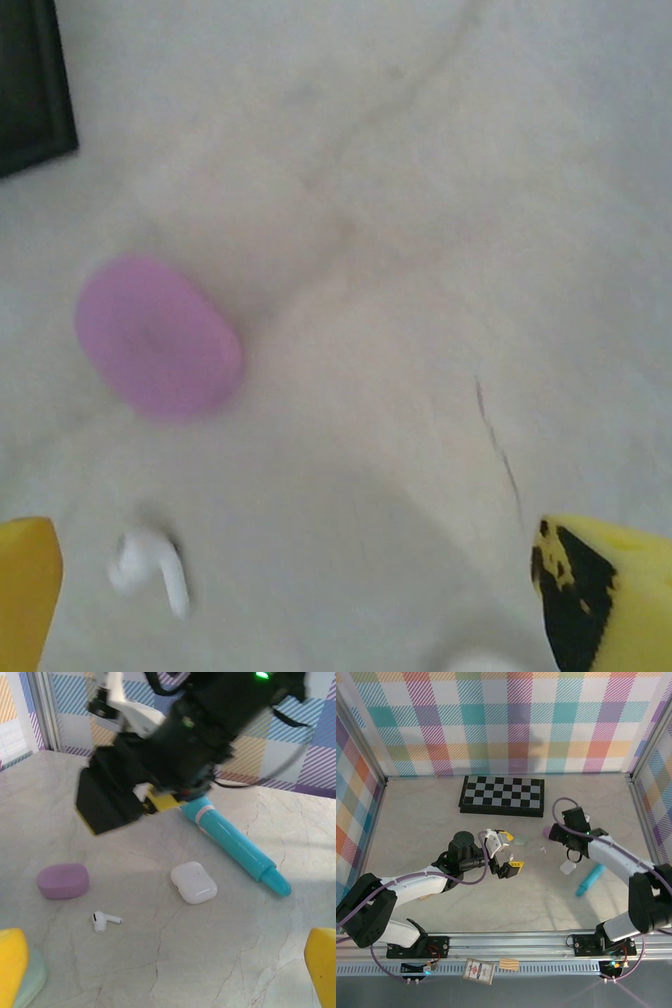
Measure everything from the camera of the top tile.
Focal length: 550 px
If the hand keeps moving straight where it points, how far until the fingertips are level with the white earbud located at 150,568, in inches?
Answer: 2.4 in.
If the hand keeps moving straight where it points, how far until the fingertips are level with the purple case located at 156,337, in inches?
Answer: 3.5 in.
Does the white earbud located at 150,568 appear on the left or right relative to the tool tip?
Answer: Left.
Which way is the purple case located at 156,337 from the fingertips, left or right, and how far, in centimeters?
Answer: 4.3 cm left.
